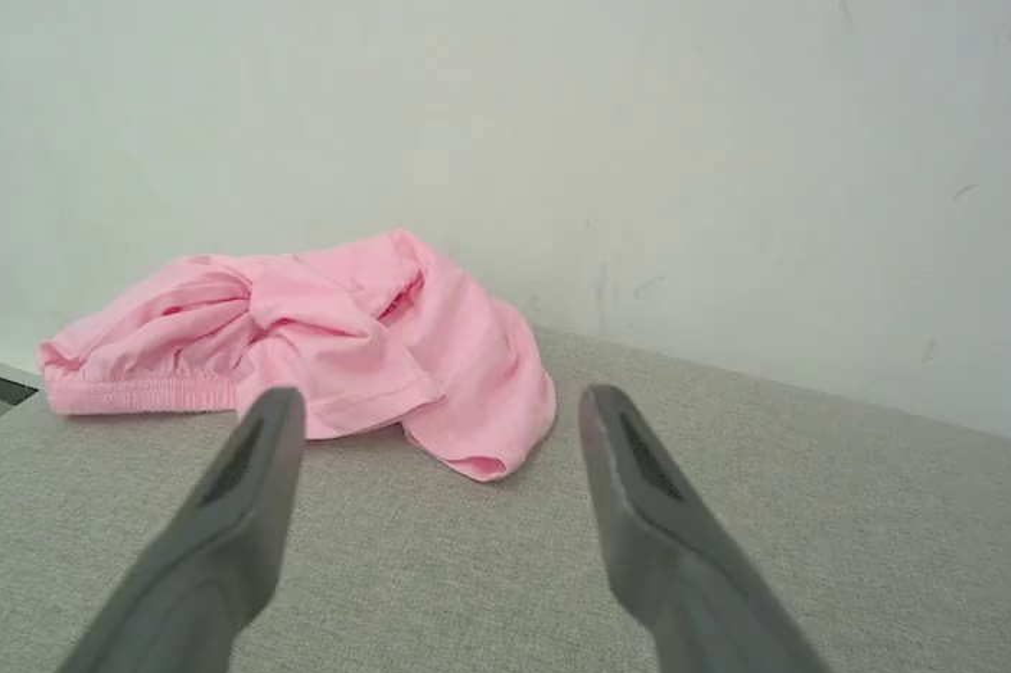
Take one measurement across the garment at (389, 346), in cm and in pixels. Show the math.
Real size ≈ 24.1 cm
Endpoints: (113, 303), (545, 371)
Size in pixels = sqrt((545 - 113)^2 + (371 - 303)^2) = 437 px
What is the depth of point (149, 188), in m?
0.746
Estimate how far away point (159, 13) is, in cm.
64.9
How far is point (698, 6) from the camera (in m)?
0.508
